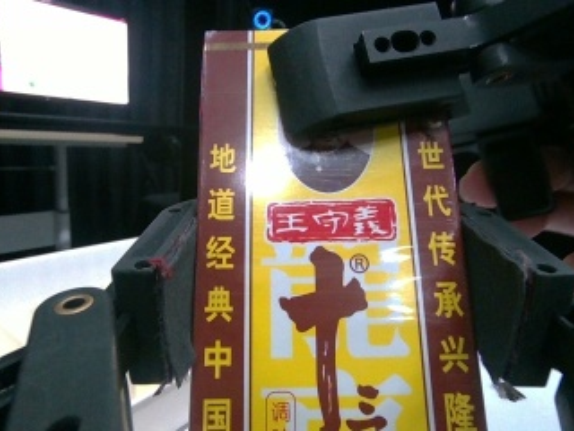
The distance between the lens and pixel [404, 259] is 7.4 cm.
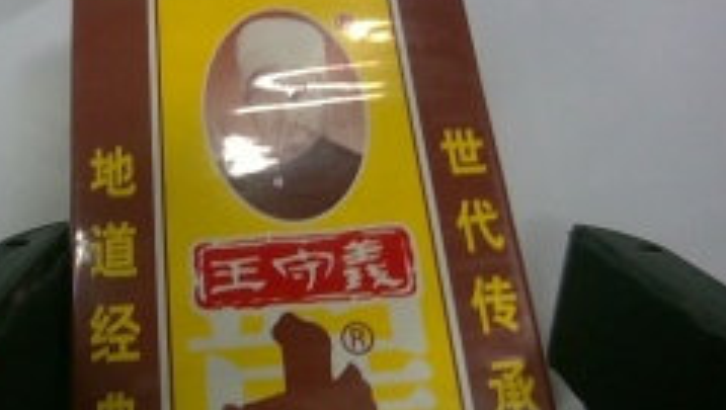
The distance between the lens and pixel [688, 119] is 13.2 cm.
